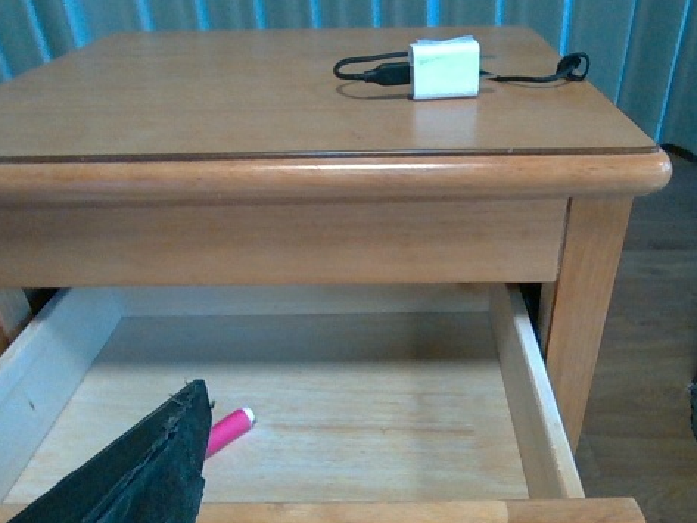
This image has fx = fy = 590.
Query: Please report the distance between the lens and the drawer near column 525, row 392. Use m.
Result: 0.36 m
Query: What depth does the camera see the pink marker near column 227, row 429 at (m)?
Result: 0.41 m
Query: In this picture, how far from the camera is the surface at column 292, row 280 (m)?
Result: 0.38 m
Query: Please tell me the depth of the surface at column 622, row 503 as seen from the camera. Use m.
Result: 0.23 m
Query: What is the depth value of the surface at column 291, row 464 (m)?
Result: 0.39 m
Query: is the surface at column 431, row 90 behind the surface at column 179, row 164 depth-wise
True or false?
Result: true
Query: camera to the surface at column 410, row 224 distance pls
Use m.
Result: 0.35 m
